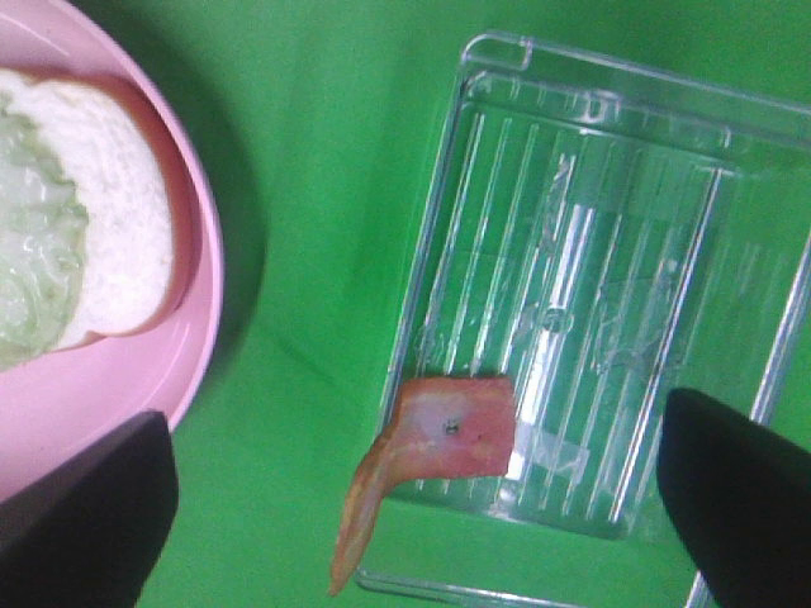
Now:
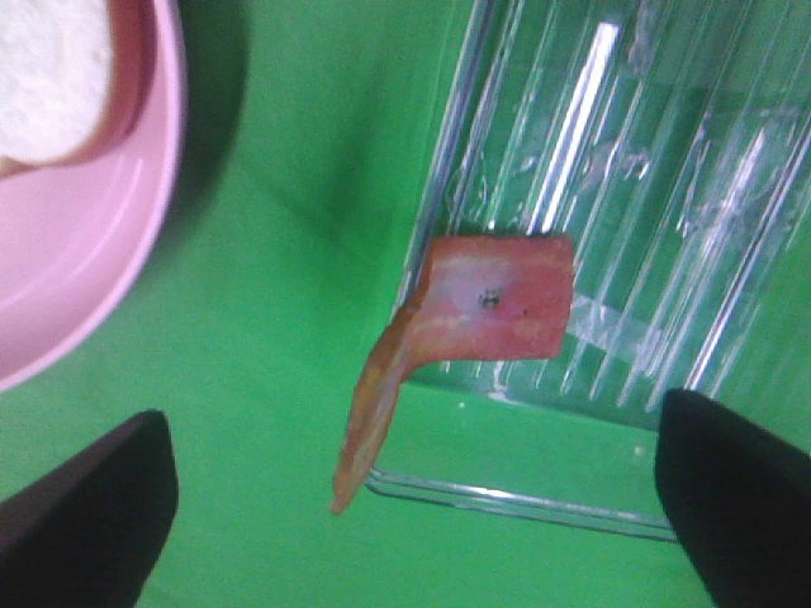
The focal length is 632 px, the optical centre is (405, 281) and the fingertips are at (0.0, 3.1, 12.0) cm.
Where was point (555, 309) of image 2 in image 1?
[503, 434]
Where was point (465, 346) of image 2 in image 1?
[434, 466]
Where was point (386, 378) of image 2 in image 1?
[367, 491]
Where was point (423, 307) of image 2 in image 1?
[397, 434]
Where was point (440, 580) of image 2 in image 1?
out of view
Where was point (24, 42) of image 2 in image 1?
[112, 252]
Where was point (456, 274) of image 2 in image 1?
[424, 407]
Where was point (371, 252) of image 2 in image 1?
[359, 393]
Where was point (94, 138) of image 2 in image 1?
[156, 315]
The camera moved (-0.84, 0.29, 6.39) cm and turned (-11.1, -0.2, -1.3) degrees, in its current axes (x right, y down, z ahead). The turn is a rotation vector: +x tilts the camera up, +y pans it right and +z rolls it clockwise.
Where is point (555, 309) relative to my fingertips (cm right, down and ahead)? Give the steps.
Same point in image 1: (503, 434)
Lens distortion: small
Corrected for the turn = (503, 434) rotated by (11.1, 0.2, 1.3) degrees = (501, 311)
Disparity in x = 501 - 555 = -54 px
Pixels from centre = 501 - 405 = 96 px
Depth = (focal length · move right - pixels from centre · move ahead) / disparity = (632 · (-0.84) - 96 · 6.39) / (-54) = (-530.88 - 613.44) / (-54) = -1144.32 / (-54) = 21.2 cm
Right of the camera = (x - centre x) · depth / focal length = (555 - 405) · 21.2 / 632 = 5.0 cm
Down from the camera = (y - centre y) · depth / focal length = (309 - 281) · 21.2 / 632 = 0.9 cm
Offset = (right, down, depth) - fingertips = (5.0, 0.9, 21.2) - (0.0, 3.1, 12.0) = (5.0, -2.2, 9.2) cm
Would the fingertips close on that exact spot? no
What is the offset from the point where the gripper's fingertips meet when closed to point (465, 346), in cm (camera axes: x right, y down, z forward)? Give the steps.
Same point in image 1: (434, 466)
Lens distortion: small
Corrected for the turn = (434, 466) rotated by (11.1, 0.2, 1.3) degrees = (432, 339)
Disparity in x = 432 - 465 = -33 px
Pixels from centre = 432 - 405 = 27 px
Depth = (focal length · move right - pixels from centre · move ahead) / disparity = (632 · (-0.84) - 27 · 6.39) / (-33) = (-530.88 - 172.53) / (-33) = -703.41 / (-33) = 21.3 cm
Right of the camera = (x - centre x) · depth / focal length = (465 - 405) · 21.3 / 632 = 2.0 cm
Down from the camera = (y - centre y) · depth / focal length = (346 - 281) · 21.3 / 632 = 2.2 cm
Offset = (right, down, depth) - fingertips = (2.0, 2.2, 21.3) - (0.0, 3.1, 12.0) = (2.0, -0.9, 9.3) cm
Would the fingertips close on that exact spot? no
